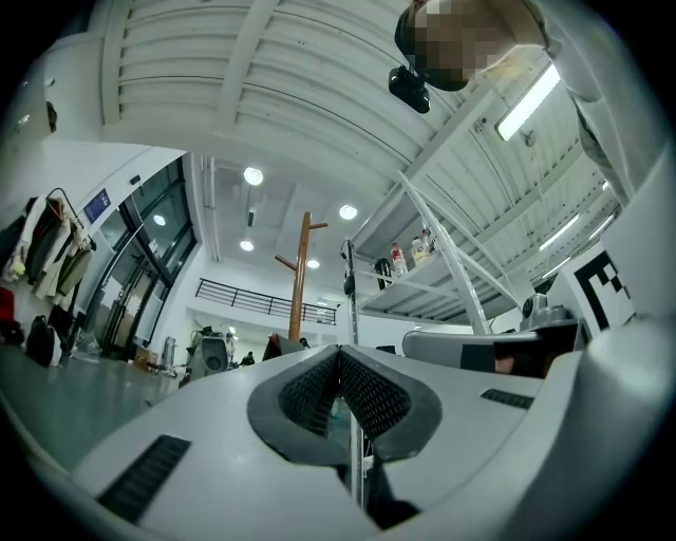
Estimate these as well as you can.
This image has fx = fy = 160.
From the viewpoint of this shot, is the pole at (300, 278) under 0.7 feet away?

no

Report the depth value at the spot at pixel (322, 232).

16.1 feet

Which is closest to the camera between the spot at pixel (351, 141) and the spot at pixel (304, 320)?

the spot at pixel (351, 141)

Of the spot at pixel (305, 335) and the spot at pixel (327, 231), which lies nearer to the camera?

the spot at pixel (327, 231)

